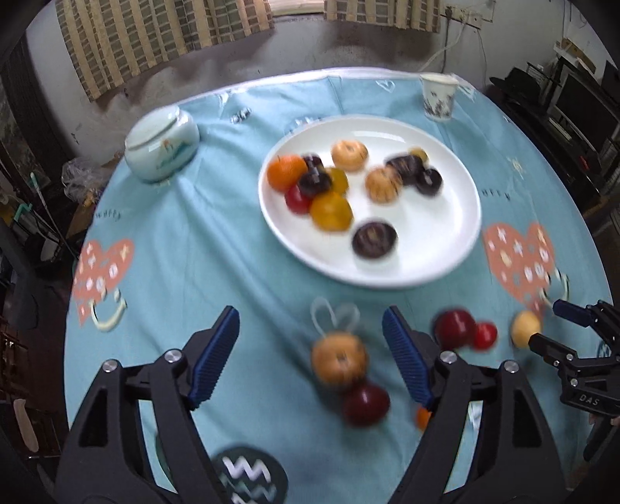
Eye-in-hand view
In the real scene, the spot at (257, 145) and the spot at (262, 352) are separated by 28 centimetres, point to point.
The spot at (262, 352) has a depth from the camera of 19 centimetres.
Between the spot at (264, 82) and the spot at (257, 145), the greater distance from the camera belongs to the spot at (264, 82).
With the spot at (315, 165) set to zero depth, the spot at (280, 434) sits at -12 centimetres.
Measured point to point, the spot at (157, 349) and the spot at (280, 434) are 15 centimetres apart.
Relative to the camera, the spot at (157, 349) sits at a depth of 19 centimetres.
